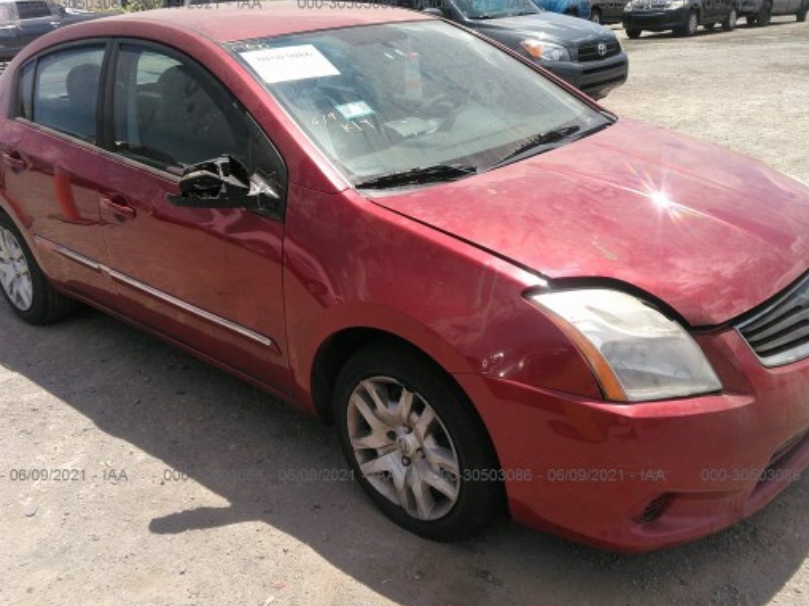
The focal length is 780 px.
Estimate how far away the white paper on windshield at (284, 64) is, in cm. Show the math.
Edge pixels: (240, 53), (340, 74)
Physical span ≈ 39.4 cm
Apparent span = √((340 - 240)² + (74 - 53)²) = 102 px
Depth = focal length × physical span / apparent span = 780 × 39.4 / 102 = 301.3 cm
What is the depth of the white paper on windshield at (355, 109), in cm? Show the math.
Edge pixels: (335, 107), (375, 113)
Physical span ≈ 15.3 cm
Apparent span = √((375 - 335)² + (113 - 107)²) = 40 px
Depth = focal length × physical span / apparent span = 780 × 15.3 / 40 = 298.4 cm
